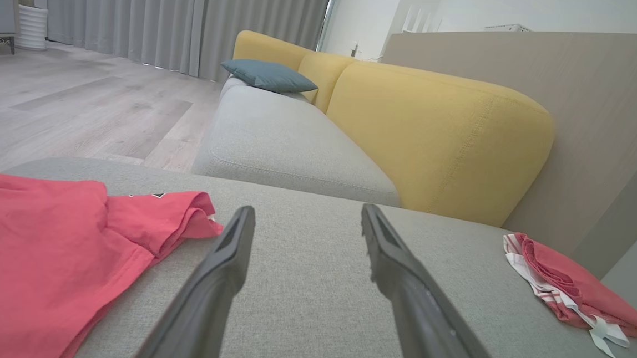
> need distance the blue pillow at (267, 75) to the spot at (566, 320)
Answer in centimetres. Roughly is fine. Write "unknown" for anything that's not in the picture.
The blue pillow at (267, 75) and the spot at (566, 320) are 165cm apart.
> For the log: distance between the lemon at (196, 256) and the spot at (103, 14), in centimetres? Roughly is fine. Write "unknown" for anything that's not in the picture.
unknown
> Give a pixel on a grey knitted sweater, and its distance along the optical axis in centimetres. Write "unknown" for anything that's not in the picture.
unknown
